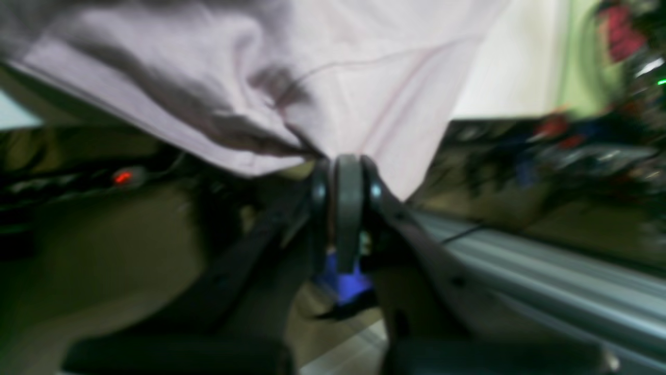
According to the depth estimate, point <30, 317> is 667mm from the camera.
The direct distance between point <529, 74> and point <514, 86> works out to 48mm.
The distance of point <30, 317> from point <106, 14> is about 936mm.
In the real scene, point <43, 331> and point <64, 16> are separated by 948mm, point to point.
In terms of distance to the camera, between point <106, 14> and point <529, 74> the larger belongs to point <529, 74>.
